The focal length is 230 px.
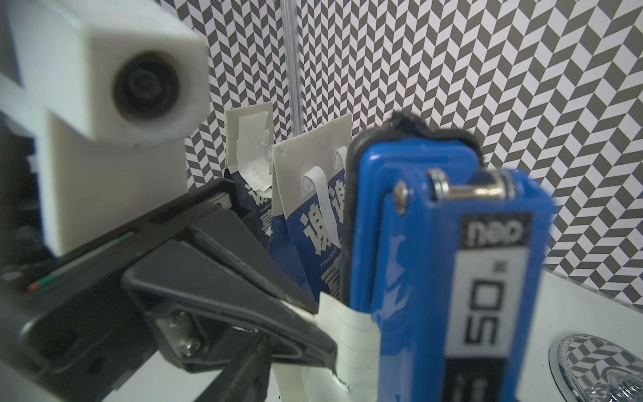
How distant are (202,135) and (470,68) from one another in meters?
0.63

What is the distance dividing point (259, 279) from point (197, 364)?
5.3cm

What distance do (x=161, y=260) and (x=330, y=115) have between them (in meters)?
0.66

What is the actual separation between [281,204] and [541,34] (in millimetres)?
475

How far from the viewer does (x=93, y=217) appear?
90mm

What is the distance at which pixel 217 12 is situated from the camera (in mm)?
512

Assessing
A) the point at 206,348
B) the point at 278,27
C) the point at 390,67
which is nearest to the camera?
the point at 206,348

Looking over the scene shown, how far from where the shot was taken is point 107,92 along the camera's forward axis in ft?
0.18

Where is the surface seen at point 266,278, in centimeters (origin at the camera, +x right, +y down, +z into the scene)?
(-2.9, 2.9, 9.9)

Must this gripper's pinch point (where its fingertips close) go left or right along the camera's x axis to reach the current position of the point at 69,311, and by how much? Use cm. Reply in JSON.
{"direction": "left", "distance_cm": 9.4}

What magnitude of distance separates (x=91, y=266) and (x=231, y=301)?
2.04 inches

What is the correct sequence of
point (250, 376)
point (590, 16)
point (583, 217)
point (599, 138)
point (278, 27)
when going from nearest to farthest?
point (250, 376) < point (590, 16) < point (599, 138) < point (583, 217) < point (278, 27)

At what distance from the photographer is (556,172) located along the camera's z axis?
1.343ft

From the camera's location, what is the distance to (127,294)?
9.0 centimetres

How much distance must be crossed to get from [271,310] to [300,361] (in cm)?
2.7

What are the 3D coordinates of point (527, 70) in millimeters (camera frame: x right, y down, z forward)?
(330, -218, 382)

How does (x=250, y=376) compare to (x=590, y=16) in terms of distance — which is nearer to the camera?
(x=250, y=376)

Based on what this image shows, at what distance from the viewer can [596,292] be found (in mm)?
431

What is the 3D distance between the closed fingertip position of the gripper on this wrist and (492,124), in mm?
508

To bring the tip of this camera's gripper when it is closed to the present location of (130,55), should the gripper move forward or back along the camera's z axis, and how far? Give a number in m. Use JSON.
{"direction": "back", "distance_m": 0.041}

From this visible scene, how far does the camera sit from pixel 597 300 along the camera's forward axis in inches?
17.11

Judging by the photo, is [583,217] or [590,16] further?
[583,217]

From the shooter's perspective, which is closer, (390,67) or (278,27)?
(390,67)

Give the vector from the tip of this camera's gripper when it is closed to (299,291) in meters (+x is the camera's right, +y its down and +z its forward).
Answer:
(-0.020, -0.016, 0.007)

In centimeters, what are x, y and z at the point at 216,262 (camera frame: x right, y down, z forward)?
(-5.3, 2.4, 10.3)

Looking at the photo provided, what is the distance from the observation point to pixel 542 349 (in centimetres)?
36.1

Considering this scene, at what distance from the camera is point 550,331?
1.283 feet
